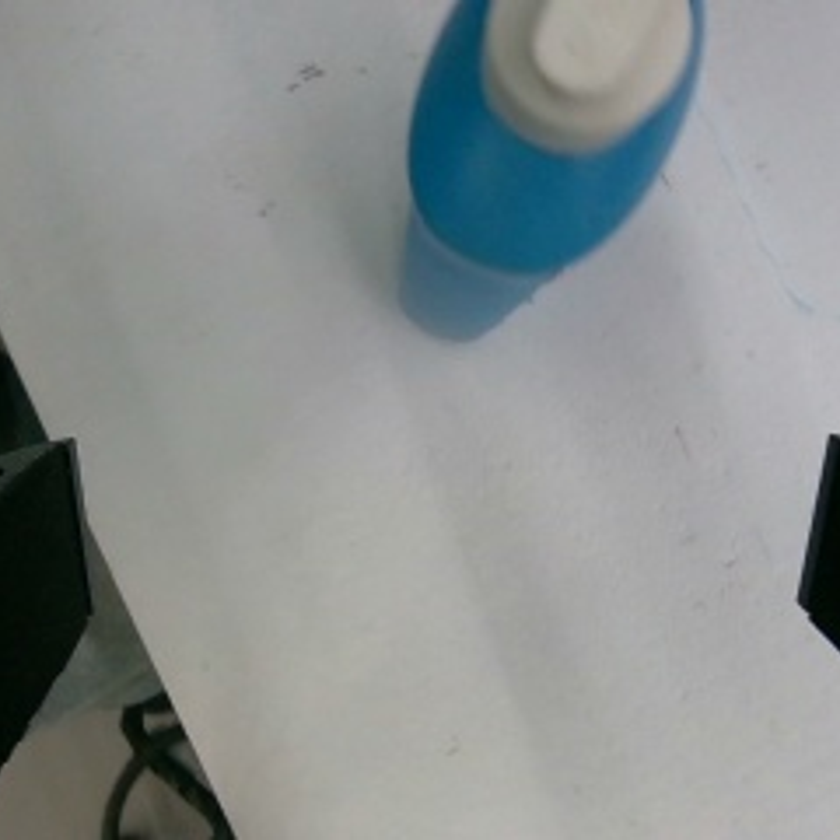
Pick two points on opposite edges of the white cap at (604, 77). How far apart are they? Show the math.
Physical size ≈ 3.3 cm
Opposite edges: (488, 77), (677, 77)
Size in pixels = 677 − 488 = 189 px
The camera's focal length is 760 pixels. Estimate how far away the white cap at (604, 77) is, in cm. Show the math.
Distance = focal length × physical size / size in pixels = 760 × 3.3 / 189 = 13.3 cm
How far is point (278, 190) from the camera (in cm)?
31.3
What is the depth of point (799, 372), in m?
0.309
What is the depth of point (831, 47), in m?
0.306
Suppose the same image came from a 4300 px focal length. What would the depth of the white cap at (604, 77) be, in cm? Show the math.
Distance = focal length × physical size / size in pixels = 4300 × 3.3 / 189 = 75.1 cm
